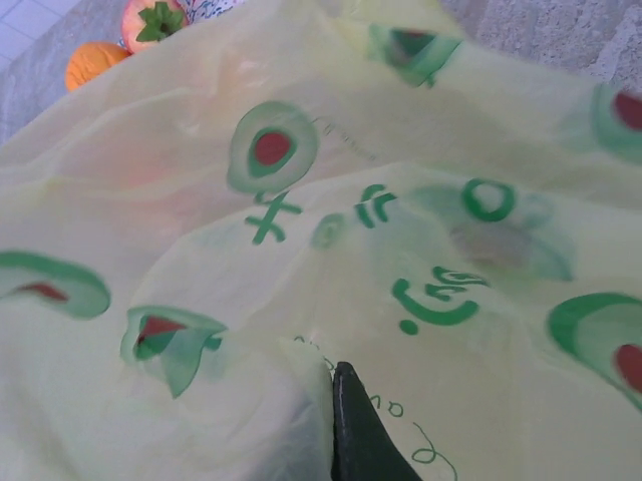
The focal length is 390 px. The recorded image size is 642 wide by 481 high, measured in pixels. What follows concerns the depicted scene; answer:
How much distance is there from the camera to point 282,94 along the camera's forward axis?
0.788ft

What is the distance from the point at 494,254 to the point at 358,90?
12.0cm

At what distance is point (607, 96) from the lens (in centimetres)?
18.3

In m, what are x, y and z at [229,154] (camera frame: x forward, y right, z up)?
(0.239, -0.058, 0.053)

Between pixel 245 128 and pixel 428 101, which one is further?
pixel 245 128

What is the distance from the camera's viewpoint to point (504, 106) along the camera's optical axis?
0.654ft

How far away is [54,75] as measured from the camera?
19.90 inches

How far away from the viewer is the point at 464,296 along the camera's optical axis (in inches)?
6.89

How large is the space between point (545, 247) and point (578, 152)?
4.9 centimetres

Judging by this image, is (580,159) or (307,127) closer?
(580,159)

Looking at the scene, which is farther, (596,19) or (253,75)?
(253,75)

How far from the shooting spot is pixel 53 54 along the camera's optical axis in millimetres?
516

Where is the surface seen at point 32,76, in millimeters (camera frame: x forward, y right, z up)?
(543, -409, 230)

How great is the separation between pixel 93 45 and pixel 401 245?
320 millimetres

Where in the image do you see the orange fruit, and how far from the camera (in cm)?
(95, 62), 32.3 cm

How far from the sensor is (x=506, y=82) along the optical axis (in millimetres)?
201

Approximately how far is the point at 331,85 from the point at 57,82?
449mm

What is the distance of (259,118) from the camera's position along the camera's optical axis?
24.0 cm
